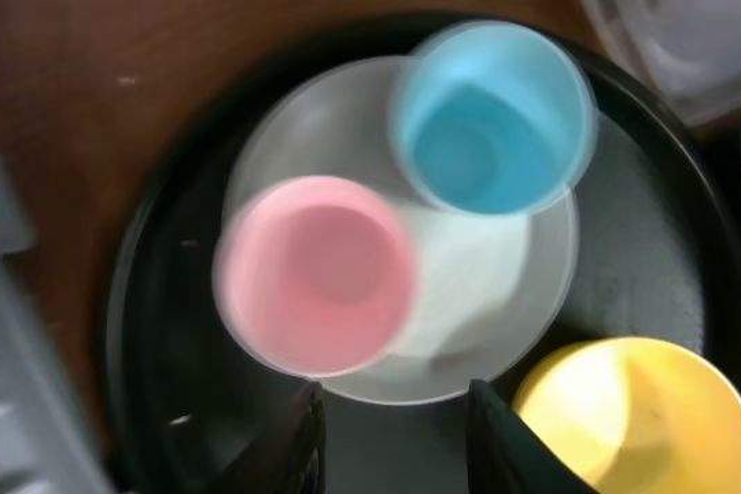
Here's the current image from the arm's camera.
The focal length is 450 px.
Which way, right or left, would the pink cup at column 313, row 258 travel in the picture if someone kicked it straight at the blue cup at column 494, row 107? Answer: right
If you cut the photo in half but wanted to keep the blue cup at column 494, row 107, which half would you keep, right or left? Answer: right
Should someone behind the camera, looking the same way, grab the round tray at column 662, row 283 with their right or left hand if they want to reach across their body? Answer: left
